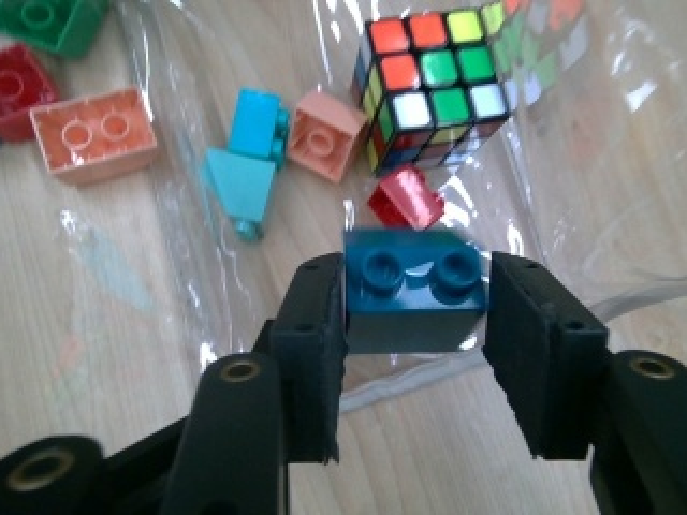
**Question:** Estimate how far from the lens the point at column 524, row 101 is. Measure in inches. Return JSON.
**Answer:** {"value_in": 10.7}

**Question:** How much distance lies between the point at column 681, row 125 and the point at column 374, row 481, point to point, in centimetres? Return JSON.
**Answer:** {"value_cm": 28.7}

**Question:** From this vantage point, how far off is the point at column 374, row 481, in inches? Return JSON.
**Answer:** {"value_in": 9.0}

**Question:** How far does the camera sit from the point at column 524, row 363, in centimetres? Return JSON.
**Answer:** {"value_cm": 7.7}

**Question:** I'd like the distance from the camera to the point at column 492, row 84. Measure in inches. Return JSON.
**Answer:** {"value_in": 8.2}

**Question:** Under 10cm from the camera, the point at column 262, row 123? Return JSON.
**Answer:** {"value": false}

